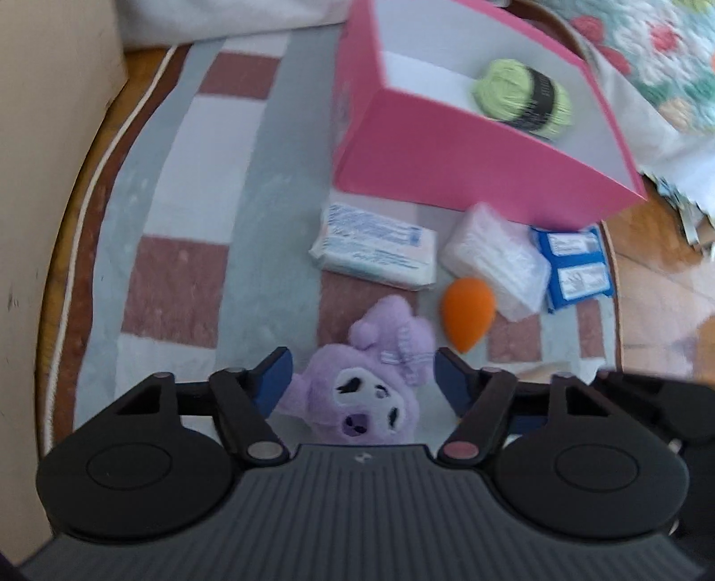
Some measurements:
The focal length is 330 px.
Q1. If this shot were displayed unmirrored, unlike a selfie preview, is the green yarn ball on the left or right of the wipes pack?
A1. Right.

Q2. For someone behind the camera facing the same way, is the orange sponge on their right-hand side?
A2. Yes.

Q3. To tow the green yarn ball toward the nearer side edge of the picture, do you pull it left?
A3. No.

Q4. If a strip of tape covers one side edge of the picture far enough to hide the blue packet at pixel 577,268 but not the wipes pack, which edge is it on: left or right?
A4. Right.

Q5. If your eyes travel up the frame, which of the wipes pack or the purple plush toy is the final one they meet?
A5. The wipes pack.

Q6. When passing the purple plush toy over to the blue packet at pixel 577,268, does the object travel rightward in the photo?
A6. Yes.

